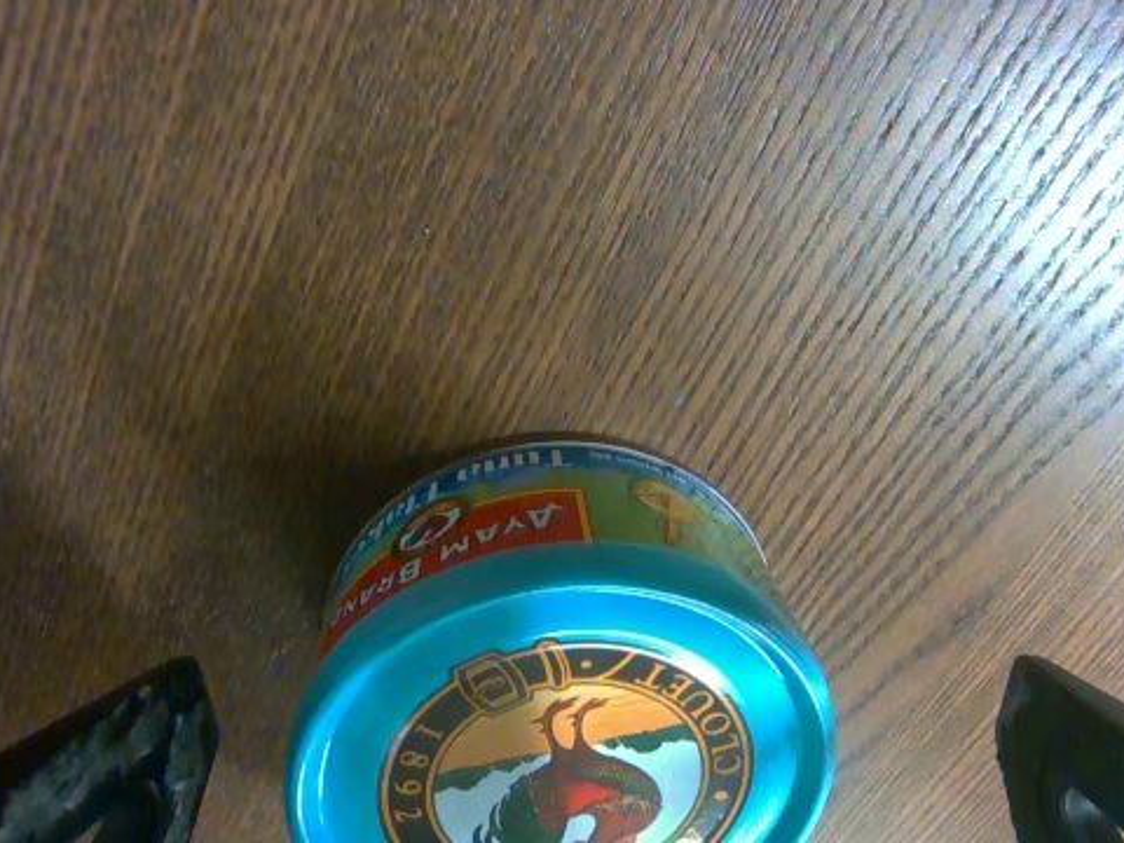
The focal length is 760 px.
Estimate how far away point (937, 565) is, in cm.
13.5
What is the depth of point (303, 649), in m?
0.124
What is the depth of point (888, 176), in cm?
10.6
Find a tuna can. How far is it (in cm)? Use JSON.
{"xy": [567, 691], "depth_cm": 9.4}
